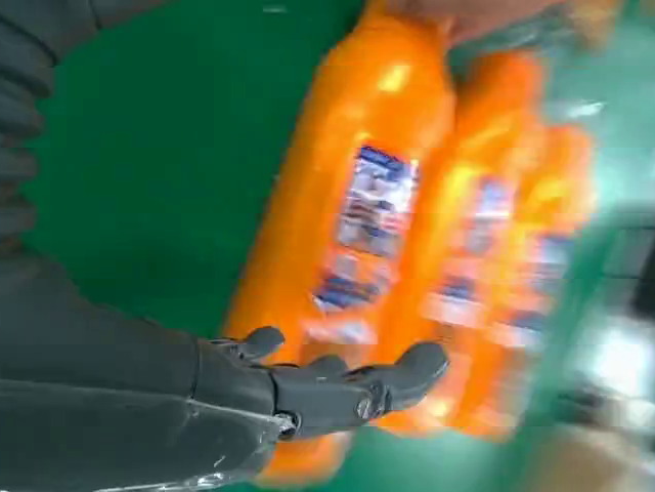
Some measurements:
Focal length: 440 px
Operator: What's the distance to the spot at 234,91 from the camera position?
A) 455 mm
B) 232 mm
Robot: B) 232 mm
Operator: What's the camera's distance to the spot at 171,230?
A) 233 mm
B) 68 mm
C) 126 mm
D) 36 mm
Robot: A) 233 mm
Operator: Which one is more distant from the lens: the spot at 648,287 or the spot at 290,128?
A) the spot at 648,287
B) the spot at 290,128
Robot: A) the spot at 648,287
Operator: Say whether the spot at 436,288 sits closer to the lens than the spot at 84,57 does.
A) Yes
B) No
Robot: B) No
